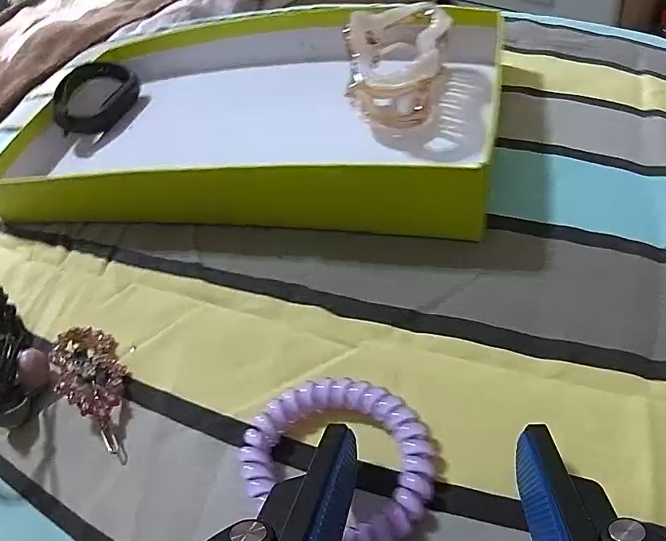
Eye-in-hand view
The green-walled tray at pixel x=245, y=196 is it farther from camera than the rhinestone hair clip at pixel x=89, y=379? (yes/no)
yes

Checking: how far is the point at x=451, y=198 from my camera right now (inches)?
Close to 6.2 in.

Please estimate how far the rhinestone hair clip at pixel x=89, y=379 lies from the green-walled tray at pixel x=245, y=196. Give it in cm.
Roughly 8.7 cm.

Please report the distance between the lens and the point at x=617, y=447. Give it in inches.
Maybe 4.4 in.

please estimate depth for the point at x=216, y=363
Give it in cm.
Depth: 15.8 cm.

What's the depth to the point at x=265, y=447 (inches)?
It's roughly 5.1 in from the lens.

